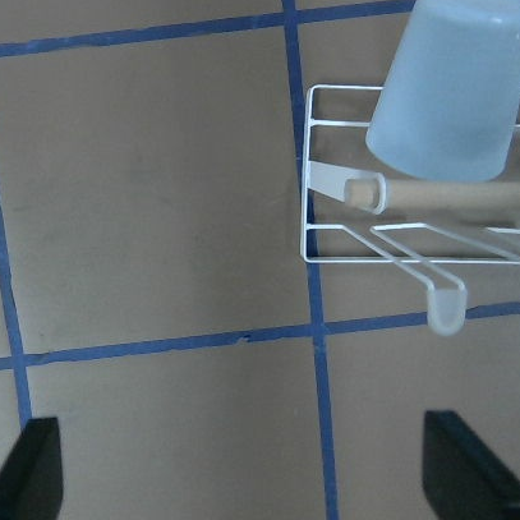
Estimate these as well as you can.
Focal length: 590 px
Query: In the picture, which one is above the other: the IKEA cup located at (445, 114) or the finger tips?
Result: the IKEA cup located at (445, 114)
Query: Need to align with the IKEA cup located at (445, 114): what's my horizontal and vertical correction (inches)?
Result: 4.5 inches right and 3.8 inches up
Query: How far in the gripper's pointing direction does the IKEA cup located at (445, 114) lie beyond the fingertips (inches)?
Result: 5.7 inches
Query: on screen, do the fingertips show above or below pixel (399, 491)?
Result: above
